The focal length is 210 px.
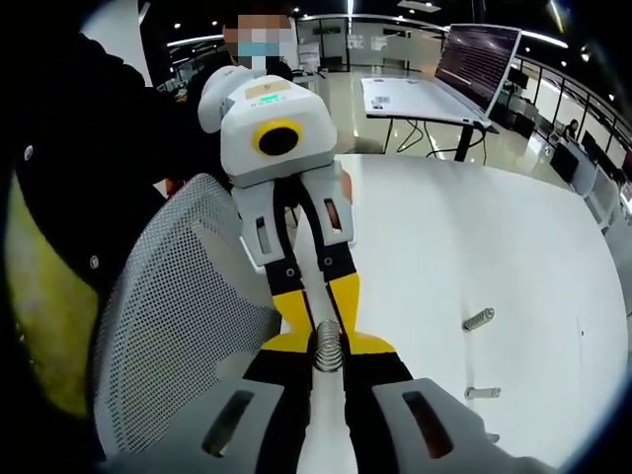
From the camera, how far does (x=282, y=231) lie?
147 mm

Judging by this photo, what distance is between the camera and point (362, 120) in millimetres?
2416

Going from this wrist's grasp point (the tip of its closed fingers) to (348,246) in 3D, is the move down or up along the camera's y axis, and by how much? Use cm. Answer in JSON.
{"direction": "up", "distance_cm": 5.8}

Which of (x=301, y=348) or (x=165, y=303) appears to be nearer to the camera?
(x=301, y=348)

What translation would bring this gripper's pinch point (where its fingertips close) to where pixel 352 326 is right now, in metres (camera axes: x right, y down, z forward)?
(0.015, -0.003, 0.009)

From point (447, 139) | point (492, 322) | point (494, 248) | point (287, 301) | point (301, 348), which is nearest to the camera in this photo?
point (301, 348)

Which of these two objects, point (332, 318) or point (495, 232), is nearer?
point (332, 318)

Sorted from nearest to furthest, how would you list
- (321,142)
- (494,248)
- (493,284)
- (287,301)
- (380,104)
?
1. (321,142)
2. (287,301)
3. (493,284)
4. (494,248)
5. (380,104)

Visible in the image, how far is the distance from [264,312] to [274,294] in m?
0.149

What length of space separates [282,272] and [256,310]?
14.8 centimetres

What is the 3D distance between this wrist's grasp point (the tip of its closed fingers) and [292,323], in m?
0.027

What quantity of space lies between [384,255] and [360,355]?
22.6 cm

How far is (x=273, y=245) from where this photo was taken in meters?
0.139

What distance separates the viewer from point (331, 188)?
0.149 meters

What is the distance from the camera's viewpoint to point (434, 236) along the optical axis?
30.4 cm

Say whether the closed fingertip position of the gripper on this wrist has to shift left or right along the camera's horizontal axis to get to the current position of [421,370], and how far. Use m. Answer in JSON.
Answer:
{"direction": "right", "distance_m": 0.109}

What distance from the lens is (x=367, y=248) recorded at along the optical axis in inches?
11.95

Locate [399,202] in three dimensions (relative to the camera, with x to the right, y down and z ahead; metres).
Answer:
(0.135, -0.069, 0.355)

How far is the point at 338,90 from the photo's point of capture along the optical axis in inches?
140.75

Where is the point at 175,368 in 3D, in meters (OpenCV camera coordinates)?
(-0.153, 0.131, 0.143)

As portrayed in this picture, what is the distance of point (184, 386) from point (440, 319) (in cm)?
31.5

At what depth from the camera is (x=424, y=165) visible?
1.396ft

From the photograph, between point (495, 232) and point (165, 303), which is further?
point (495, 232)

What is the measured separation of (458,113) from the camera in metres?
0.294

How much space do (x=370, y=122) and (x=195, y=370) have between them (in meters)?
2.862

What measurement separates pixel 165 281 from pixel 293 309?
0.439ft

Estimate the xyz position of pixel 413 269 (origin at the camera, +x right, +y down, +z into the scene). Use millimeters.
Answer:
(125, 39, 275)
